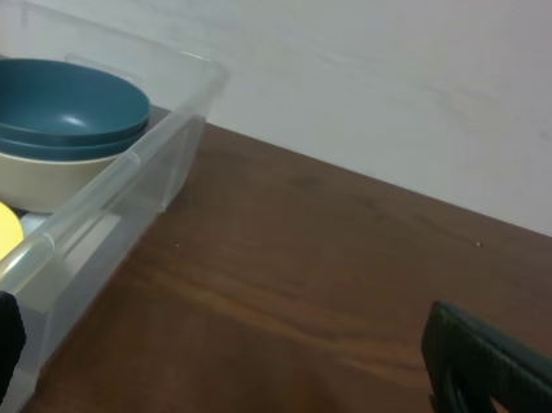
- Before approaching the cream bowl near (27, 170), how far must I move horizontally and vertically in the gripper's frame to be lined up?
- left by 14.1 cm / down by 5.3 cm
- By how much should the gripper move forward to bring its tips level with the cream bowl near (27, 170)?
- 21.3 cm
